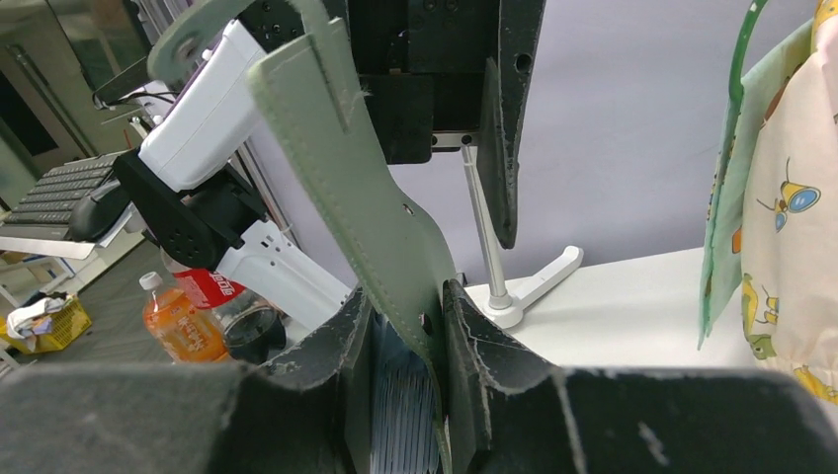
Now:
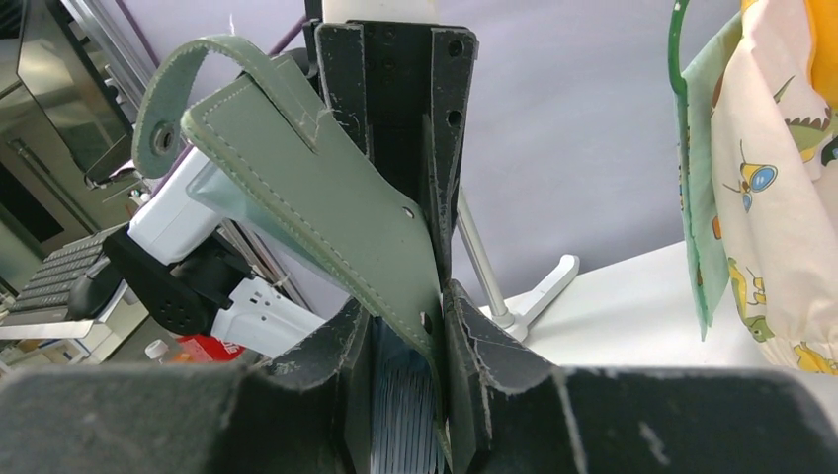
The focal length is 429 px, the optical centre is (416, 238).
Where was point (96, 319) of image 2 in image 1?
[97, 243]
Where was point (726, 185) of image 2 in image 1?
[760, 201]
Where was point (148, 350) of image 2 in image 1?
[143, 280]
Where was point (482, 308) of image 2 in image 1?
[480, 286]
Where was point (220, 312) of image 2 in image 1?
[230, 250]
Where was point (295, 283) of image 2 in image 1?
[297, 235]
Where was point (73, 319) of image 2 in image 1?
[73, 240]
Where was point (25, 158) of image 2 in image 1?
[23, 66]
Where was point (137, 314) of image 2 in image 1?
[128, 243]
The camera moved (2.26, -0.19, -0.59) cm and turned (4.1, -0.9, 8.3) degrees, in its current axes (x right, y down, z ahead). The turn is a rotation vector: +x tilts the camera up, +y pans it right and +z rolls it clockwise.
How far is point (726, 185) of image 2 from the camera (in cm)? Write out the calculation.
Match in image 1: (760, 201)
Lens distortion: small
Without the rotation = (760, 201) rotated by (-4.1, 0.9, -8.3) degrees = (762, 181)
Parallax in x = 762 - 726 = 36 px
Pixels from centre = 762 - 416 = 346 px
Depth = (focal length × move right - pixels from centre × move ahead) / parallax = (429 × 2.26 - 346 × (-0.59)) / 36 = (969.54 - (-204.14)) / 36 = 1173.68 / 36 = 32.6 cm
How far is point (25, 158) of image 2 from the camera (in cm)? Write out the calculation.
Match in image 1: (23, 66)
Lens distortion: small
Without the rotation = (23, 66) rotated by (-4.1, 0.9, -8.3) degrees = (25, 158)
Parallax in x = 25 - 25 = 0 px, too small to triangulate
Depth ≈ 427.0 cm
